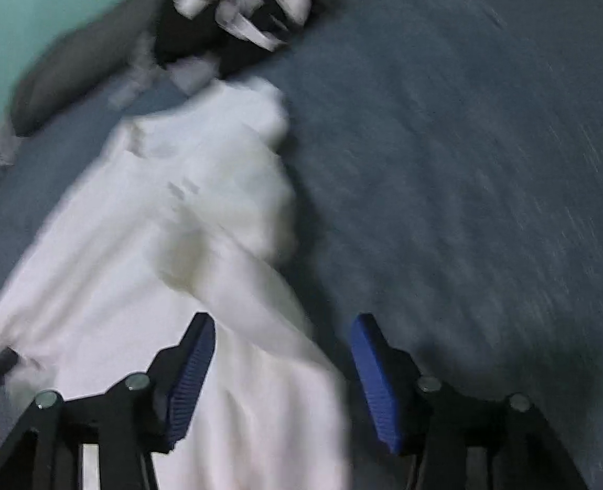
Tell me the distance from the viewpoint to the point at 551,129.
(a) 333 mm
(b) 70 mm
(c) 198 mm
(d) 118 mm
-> c
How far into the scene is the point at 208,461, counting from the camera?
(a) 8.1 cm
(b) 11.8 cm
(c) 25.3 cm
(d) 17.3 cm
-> d
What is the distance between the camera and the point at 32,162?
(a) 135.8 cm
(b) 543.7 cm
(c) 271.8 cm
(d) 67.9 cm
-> d
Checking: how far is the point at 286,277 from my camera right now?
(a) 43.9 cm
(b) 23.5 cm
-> b
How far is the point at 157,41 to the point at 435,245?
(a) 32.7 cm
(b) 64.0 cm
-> b
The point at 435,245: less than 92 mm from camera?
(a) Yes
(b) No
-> b
